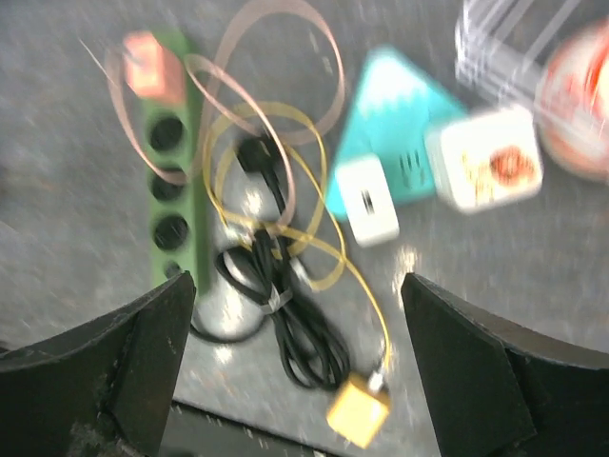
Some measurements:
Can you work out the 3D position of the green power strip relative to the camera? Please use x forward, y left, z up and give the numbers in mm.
(337, 113, -4)

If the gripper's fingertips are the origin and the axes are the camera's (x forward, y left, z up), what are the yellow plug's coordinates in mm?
(173, -50, -139)

